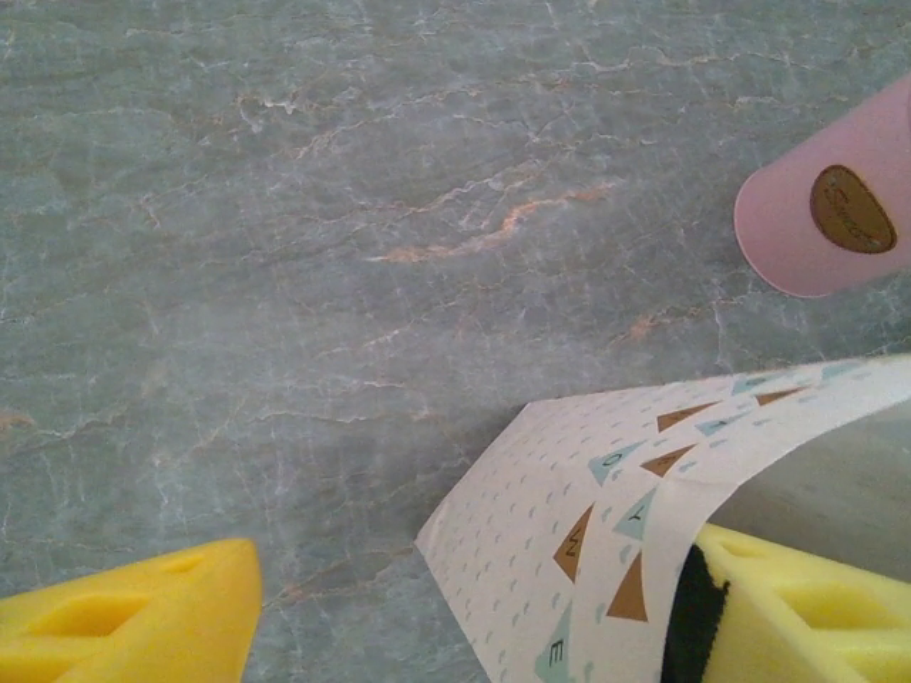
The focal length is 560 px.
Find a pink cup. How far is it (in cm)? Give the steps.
Pixel: (823, 214)
Endpoints: (810, 138), (896, 271)
Size in the image = √((896 - 810)² + (271 - 138)²) = 158 px
Real size ≈ 9.7 cm
Distance from the camera = focal length · real size / size in the image = 560 · 9.7 / 158 = 34.4 cm
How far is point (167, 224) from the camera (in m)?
0.338
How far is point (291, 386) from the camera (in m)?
0.333
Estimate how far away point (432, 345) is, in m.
0.352
